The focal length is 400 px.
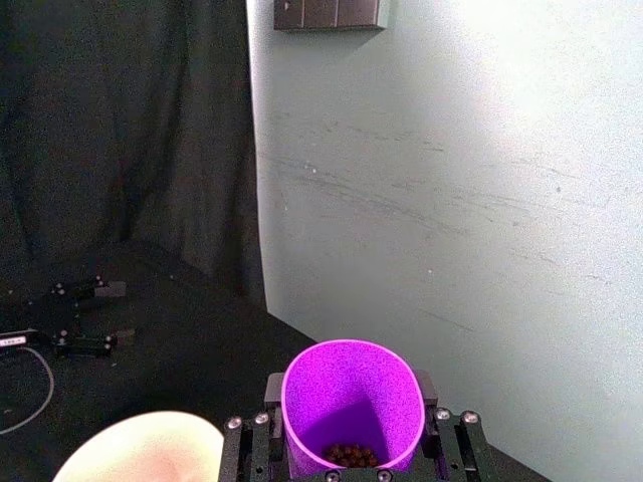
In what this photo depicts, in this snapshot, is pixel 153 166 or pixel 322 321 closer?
pixel 153 166

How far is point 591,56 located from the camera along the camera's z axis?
53.6 centimetres

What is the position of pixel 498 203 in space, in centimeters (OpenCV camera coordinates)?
(30.0, -6.4, 66.5)

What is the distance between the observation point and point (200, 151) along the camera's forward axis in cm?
93.9

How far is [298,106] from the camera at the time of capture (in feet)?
2.95

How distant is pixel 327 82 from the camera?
0.83 metres

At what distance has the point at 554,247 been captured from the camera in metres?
0.63

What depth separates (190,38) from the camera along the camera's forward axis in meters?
0.84

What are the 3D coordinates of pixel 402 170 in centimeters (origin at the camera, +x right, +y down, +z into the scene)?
(15.8, -13.8, 76.8)

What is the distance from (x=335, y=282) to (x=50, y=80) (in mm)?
704

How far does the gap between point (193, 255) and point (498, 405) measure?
77.0cm

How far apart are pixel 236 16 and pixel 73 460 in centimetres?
84.7

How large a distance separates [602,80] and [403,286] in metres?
0.48

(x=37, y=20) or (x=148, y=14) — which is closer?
(x=37, y=20)

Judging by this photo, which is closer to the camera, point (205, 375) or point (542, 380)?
point (205, 375)

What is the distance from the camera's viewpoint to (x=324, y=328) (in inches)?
40.87

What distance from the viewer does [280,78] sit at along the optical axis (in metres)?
0.92

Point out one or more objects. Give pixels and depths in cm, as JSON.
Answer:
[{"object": "cup", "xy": [348, 396], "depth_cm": 16.3}]
